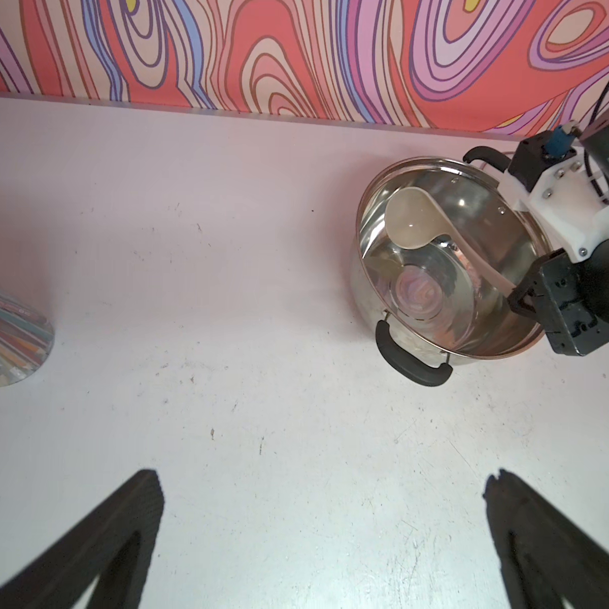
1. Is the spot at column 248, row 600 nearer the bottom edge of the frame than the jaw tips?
Yes.
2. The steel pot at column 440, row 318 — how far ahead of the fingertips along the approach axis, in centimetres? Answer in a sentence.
The fingertips would draw level with the steel pot at column 440, row 318 after a forward move of 36.9 centimetres.
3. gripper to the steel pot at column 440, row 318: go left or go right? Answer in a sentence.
With respect to the fingers, the steel pot at column 440, row 318 is located on the right.
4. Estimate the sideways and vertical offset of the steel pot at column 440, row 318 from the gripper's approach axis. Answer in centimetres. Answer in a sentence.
In the gripper's frame, pointing the fingers straight at the steel pot at column 440, row 318 calls for a shift of 16.8 centimetres right and 16.0 centimetres down.
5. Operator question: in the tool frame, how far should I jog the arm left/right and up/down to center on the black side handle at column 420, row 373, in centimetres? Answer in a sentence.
The alignment correction needed for the black side handle at column 420, row 373 in the gripper's own frame is 9.1 centimetres right and 11.9 centimetres down.
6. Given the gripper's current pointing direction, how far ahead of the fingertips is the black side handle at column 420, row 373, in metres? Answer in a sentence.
The along-axis distance from the fingertips to the black side handle at column 420, row 373 works out to 0.199 metres.
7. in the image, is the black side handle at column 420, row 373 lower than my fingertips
No.
